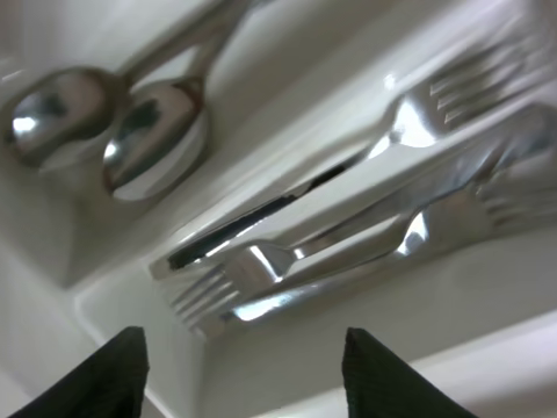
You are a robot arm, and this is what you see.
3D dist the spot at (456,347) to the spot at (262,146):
11.2 cm
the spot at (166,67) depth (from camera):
16.6 cm
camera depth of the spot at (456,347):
14.9 cm
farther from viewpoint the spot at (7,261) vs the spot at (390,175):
The spot at (7,261)
